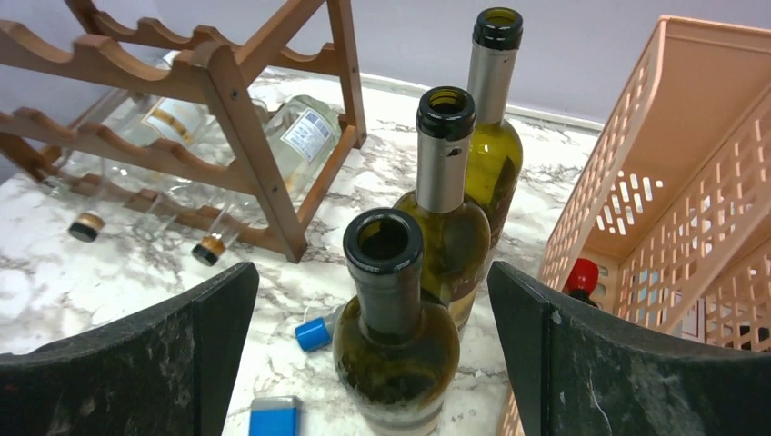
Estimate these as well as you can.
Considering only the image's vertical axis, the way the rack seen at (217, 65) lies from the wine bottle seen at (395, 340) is up.
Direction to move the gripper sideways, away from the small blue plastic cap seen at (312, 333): right.
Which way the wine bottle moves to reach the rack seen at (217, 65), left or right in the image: left.
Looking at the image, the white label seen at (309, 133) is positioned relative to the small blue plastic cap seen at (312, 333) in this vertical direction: up.
